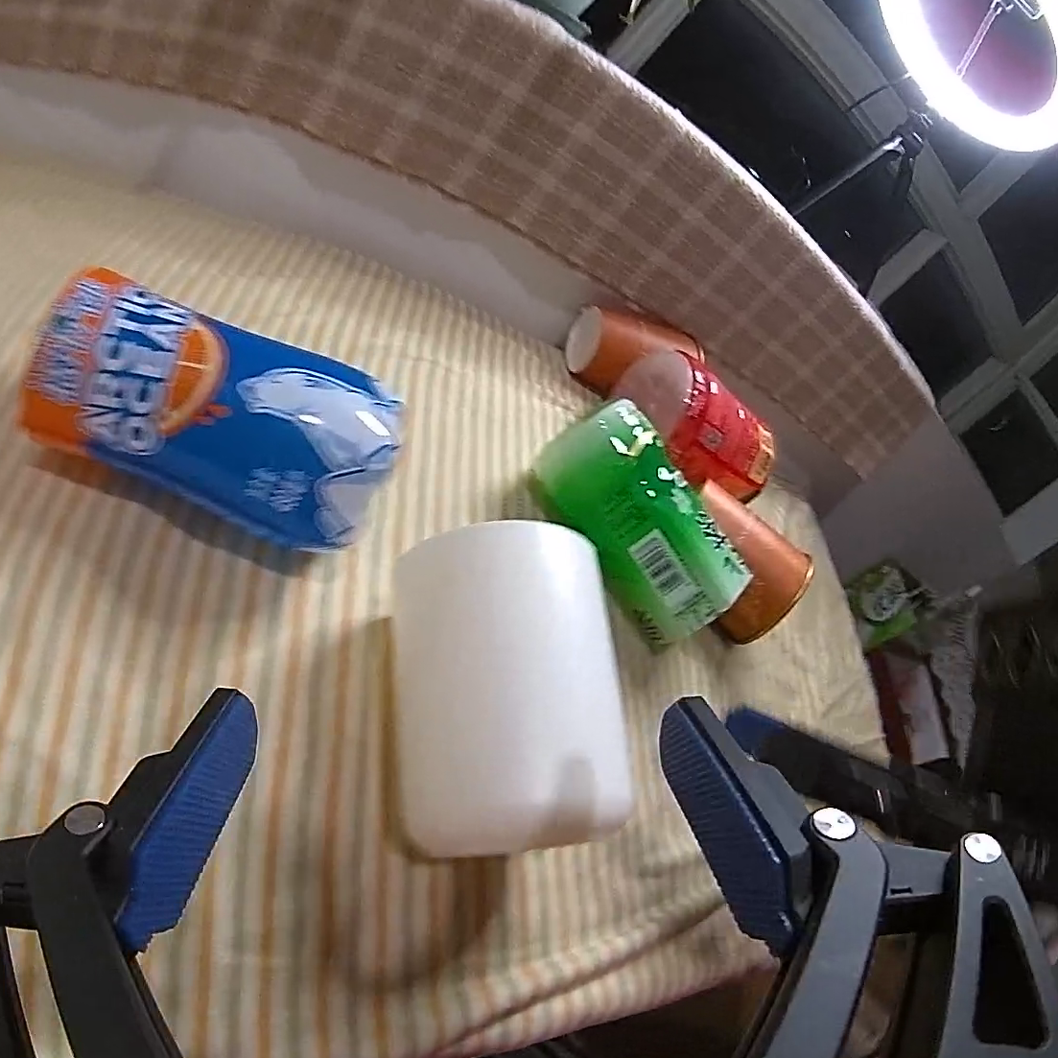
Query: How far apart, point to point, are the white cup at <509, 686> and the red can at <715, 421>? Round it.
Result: ~24 centimetres
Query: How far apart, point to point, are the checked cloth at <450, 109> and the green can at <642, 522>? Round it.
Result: ~26 centimetres
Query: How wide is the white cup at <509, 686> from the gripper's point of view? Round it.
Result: ~7 centimetres
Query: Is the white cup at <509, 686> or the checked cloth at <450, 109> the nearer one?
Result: the white cup
